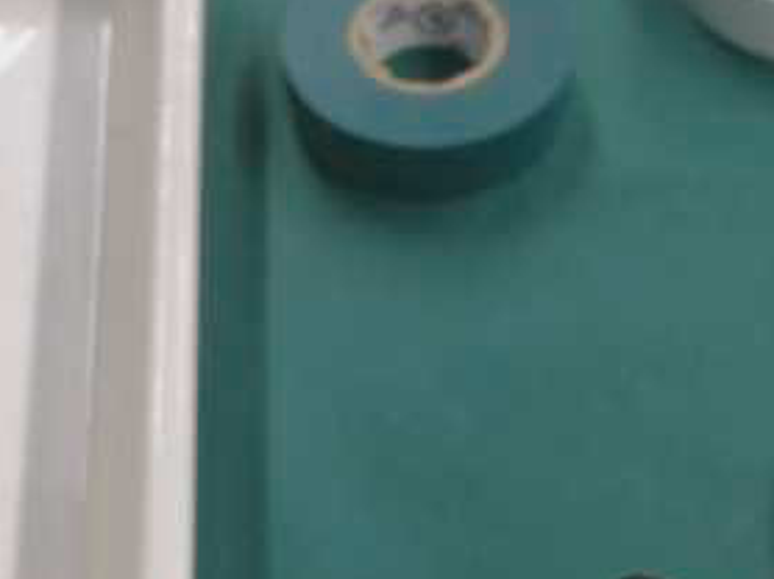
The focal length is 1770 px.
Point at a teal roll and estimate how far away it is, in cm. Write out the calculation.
Pixel: (432, 54)
Edge pixels: (291, 84), (573, 54)
Apparent size = √((573 − 291)² + (84 − 54)²) = 284 px
Physical size ≈ 6.7 cm
Depth = focal length × physical size / apparent size = 1770 × 6.7 / 284 = 41.8 cm
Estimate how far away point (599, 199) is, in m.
0.421
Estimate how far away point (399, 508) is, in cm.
38.1
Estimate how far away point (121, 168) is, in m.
0.424
